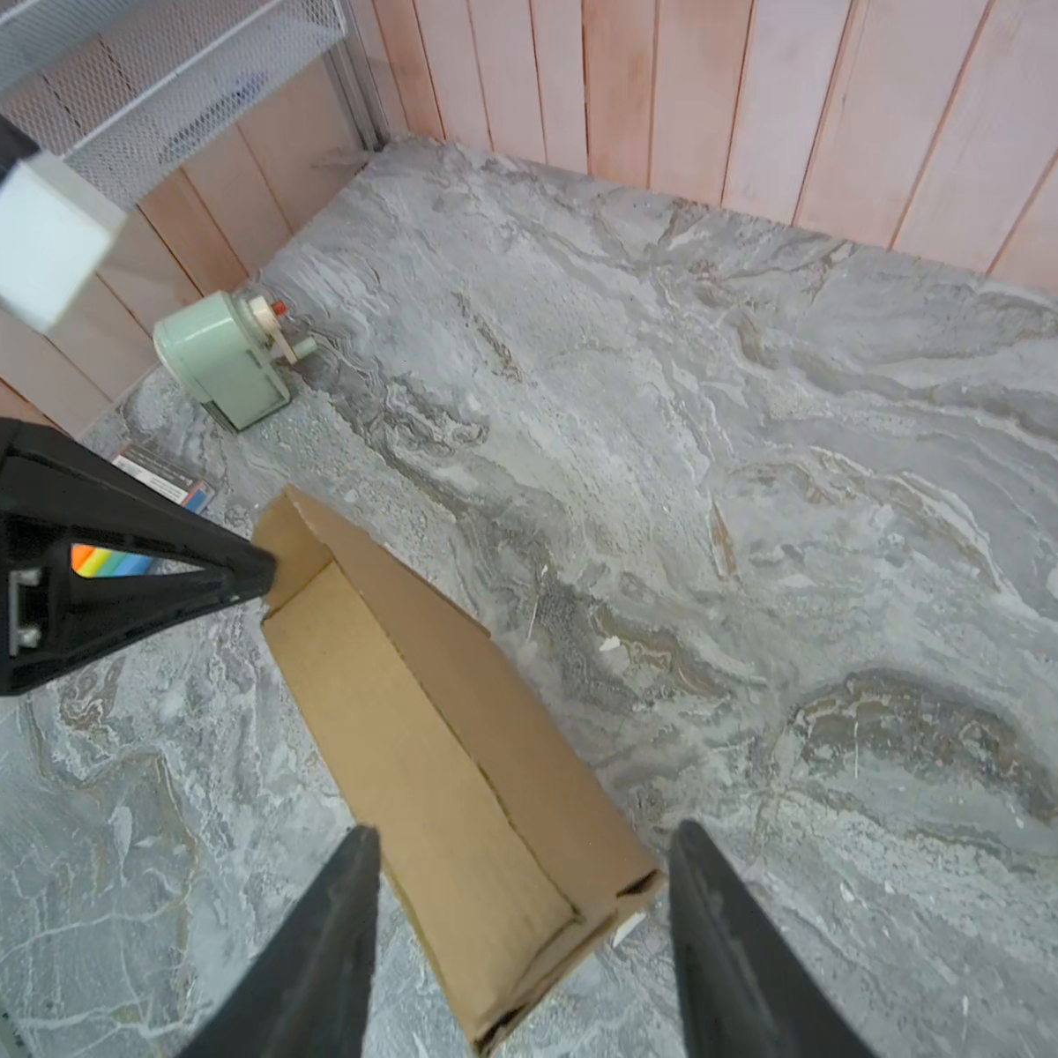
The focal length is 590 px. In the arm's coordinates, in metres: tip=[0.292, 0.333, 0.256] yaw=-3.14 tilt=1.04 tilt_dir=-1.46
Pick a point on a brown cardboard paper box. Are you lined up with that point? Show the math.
Brown cardboard paper box: pixel (518, 865)
Spot straight below the gripper: (567, 878)
Gap right in the picture ≈ -0.014 m
Gap up in the picture ≈ 0.003 m
Picture right, in the arm's axes = (cos(yaw), sin(yaw)) = (cos(-3.14), sin(-3.14)) = (-1.000, -0.002)
Picture up, in the arm's axes = (-sin(yaw), cos(yaw)) = (0.002, -1.000)
Move = gap right · picture right + gap up · picture up = -0.014 · (-1.000, -0.002) + 0.003 · (0.002, -1.000) = (0.014, -0.003) m
Goal = tip + move = (0.292, 0.333) + (0.014, -0.003) = (0.306, 0.330) m
Length of the move = √(0.014² + (-0.003)²) = 0.014 m
Lined up (within 0.02 m)? 0.014 < 0.02, so yes
